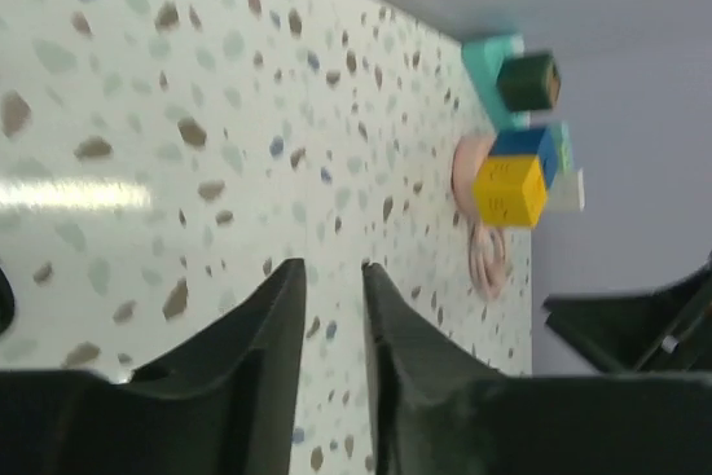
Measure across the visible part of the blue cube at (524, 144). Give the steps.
Physical size ≈ 7.7 cm
Edges: (503, 131), (558, 164)
Size in the image = √((558 - 503)² + (164 - 131)²) = 64 px
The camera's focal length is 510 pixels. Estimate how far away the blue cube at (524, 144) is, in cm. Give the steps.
Distance from the camera = focal length · physical size / size in the image = 510 · 7.7 / 64 = 61.4 cm
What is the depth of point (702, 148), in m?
0.688
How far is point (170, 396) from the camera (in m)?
0.053
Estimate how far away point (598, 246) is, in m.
0.761
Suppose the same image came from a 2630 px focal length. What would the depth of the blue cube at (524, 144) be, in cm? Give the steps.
Distance from the camera = focal length · physical size / size in the image = 2630 · 7.7 / 64 = 316.4 cm
